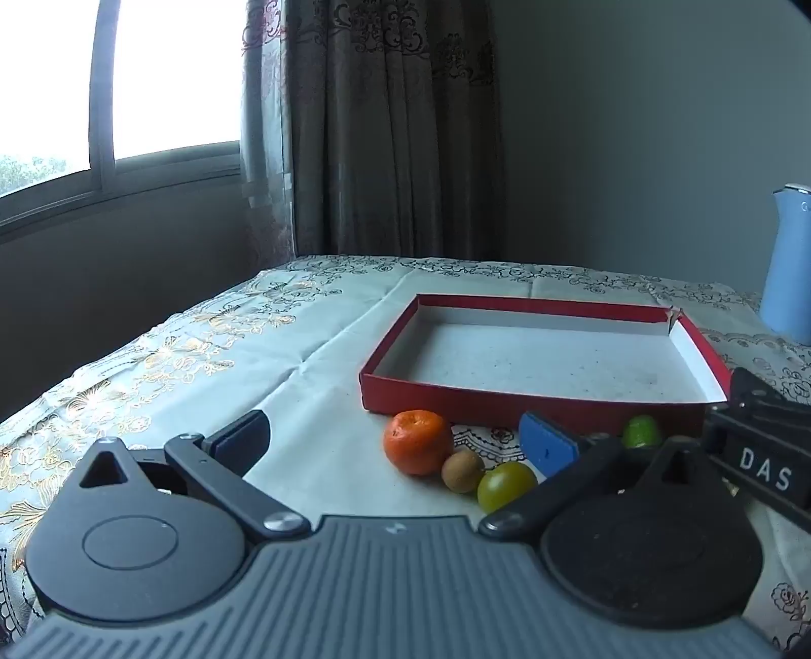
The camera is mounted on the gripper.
Suppose the green fruit at (640,433) gets nudged to the left in the picture; would it end up more centred? Yes
Sweeping your eyes across the image from left to right, which do you reach first, the small brown fruit at (463,470) or the green fruit at (640,433)? The small brown fruit
